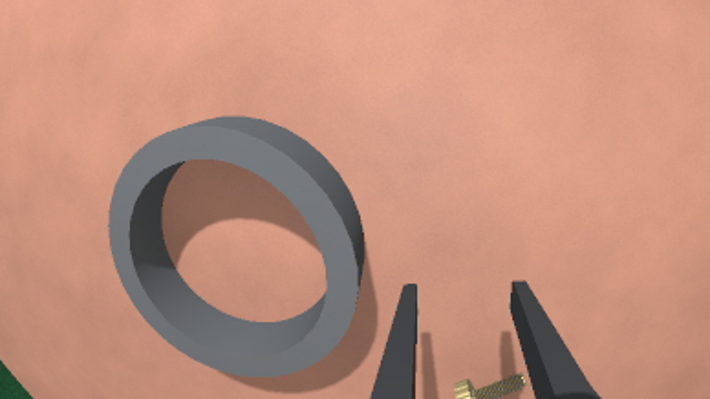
### How far does the camera sit from the bolt at pixel (484,394)?
A. 33 cm
B. 16 cm
B.

### What's the depth to pixel (354,149)?
A. 14 cm
B. 25 cm
A.

### Is pixel (685,355) less than 6.9 cm away from where the picture was taken?
A. No
B. Yes
A.

